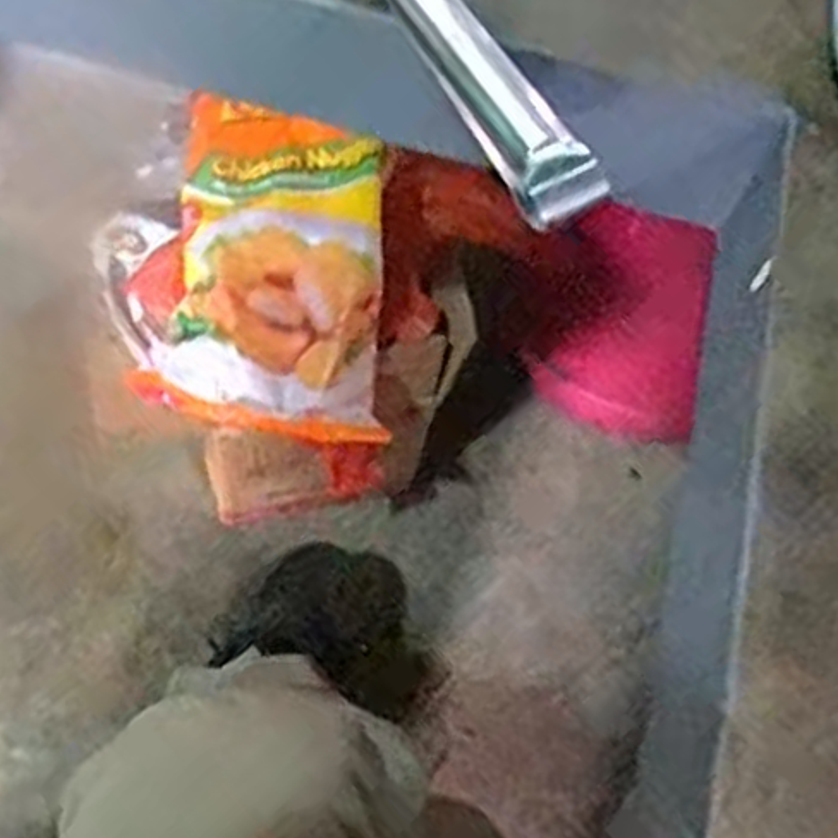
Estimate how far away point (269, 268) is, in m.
0.808
